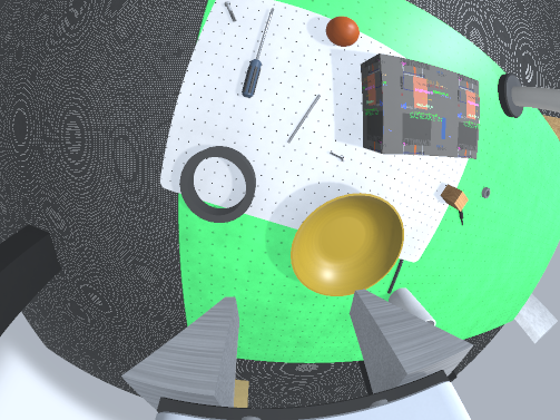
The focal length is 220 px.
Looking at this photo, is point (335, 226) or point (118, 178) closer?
point (335, 226)

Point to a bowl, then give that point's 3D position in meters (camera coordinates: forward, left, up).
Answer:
[347, 244], at (0.330, -0.104, -0.053)

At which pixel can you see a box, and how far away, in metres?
[419, 108], 0.205 metres

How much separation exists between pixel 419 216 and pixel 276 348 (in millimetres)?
398

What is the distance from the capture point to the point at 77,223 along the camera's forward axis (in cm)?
118.9

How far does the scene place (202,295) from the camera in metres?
0.37

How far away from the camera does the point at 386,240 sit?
12.28 inches

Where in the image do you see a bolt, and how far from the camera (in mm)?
(229, 10), 198 mm

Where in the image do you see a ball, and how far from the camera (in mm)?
(342, 31), 189 mm

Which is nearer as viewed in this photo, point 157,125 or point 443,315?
point 443,315

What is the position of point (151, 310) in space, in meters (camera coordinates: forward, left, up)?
(1.499, 1.050, -0.823)

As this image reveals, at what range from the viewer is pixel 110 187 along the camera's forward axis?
1.11 meters

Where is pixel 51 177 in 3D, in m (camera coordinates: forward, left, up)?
(1.042, 1.721, 0.246)

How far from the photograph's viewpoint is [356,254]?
33.8 cm

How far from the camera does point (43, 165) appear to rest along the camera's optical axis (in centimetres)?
99.8

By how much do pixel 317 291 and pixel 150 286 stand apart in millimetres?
1550

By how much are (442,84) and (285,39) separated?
0.665 feet

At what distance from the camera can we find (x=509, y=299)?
1.571 ft

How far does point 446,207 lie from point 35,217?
266.7 cm

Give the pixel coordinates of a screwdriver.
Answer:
(255,67)

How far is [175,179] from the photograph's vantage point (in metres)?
0.29

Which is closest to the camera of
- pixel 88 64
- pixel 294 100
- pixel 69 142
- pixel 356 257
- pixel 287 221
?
pixel 294 100

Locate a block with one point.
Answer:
(454, 197)
